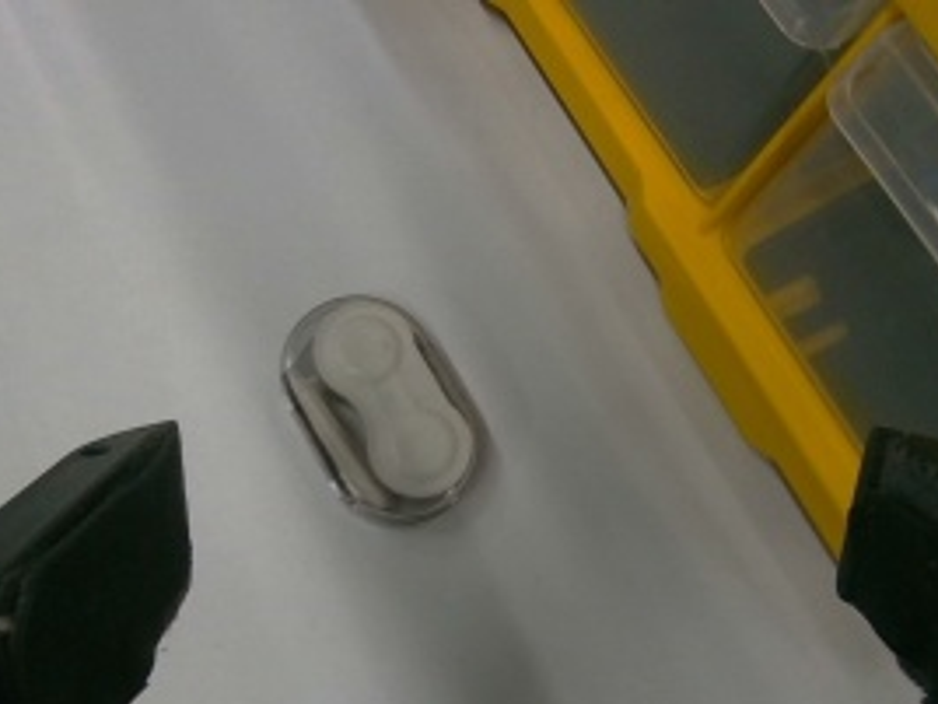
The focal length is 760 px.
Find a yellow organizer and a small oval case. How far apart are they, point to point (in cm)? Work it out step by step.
Yellow organizer: pixel (747, 376), depth ≈ 21.0 cm
Small oval case: pixel (383, 408), depth ≈ 20.1 cm
Offset in the image plane ≈ 10.1 cm
Depth offset = 21.0 - 20.1 = 0.9 cm
Distance = sqrt(offset in the image plane^2 + depth offset^2) = sqrt(10.1^2 + 0.9^2) = 10.1 cm
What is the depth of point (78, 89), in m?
0.24
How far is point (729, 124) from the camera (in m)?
0.19
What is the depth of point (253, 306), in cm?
22.4
